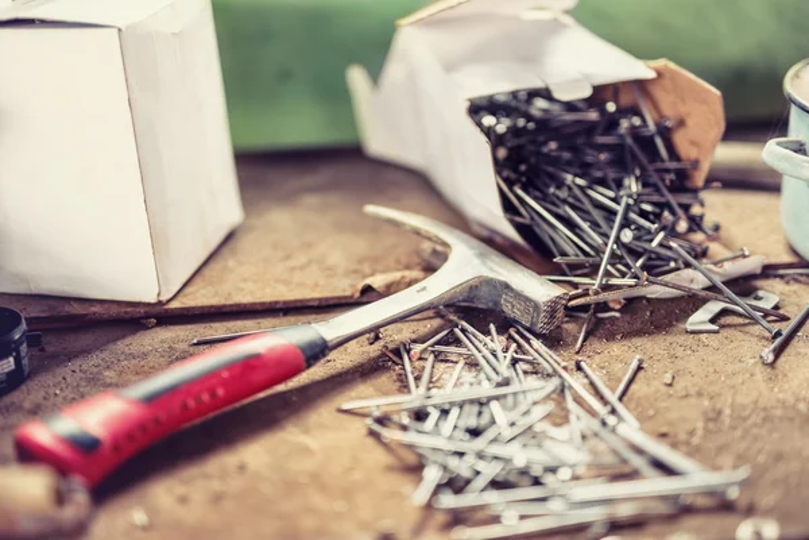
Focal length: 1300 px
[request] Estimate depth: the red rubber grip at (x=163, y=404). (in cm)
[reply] Approx. 59.4 cm
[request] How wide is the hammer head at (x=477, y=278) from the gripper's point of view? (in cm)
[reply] Approx. 3.3 cm
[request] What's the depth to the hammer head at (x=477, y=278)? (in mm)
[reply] Approx. 708 mm
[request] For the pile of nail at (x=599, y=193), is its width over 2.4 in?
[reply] Yes
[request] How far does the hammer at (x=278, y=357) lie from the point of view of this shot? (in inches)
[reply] Approx. 24.9 in
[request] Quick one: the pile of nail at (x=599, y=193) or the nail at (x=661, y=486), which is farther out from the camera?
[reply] The pile of nail
